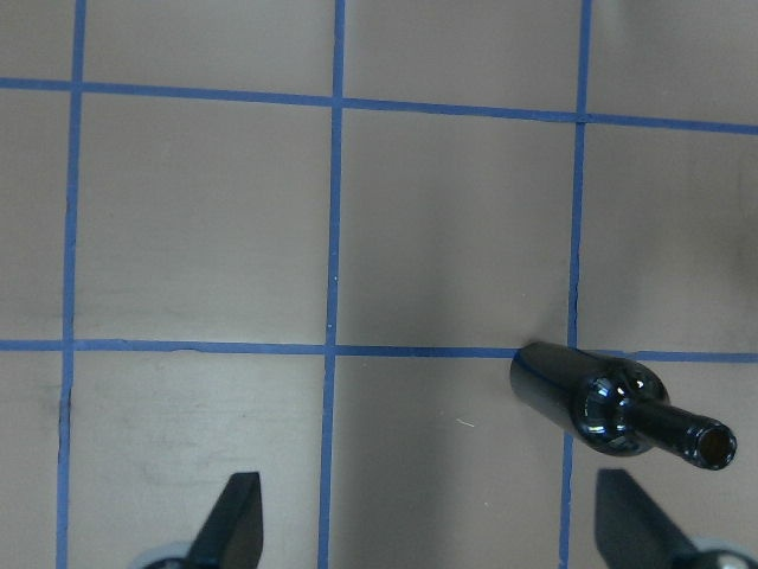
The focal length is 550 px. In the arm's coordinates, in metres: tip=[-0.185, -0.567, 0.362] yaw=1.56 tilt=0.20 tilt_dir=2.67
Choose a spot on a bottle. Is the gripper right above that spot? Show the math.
Bottle: at (606, 400)
Where the gripper would land: (365, 371)
Gap right in the image ≈ 0.161 m
Gap up in the image ≈ -0.010 m
Image right, in the arm's axes = (cos(yaw), sin(yaw)) = (cos(1.56), sin(1.56)) = (0.011, 1.000)
Image up, in the arm's axes = (-sin(yaw), cos(yaw)) = (-1.000, 0.011)
Move = gap right · image right + gap up · image up = 0.161 · (0.011, 1.000) + (-0.010) · (-1.000, 0.011) = (0.012, 0.161) m
Goal = tip + move = (-0.185, -0.567) + (0.012, 0.161) = (-0.173, -0.406) m
Length of the move = √(0.012² + 0.161²) = 0.161 m
Lined up (within 0.02 m)? 0.161 ≥ 0.02, so no
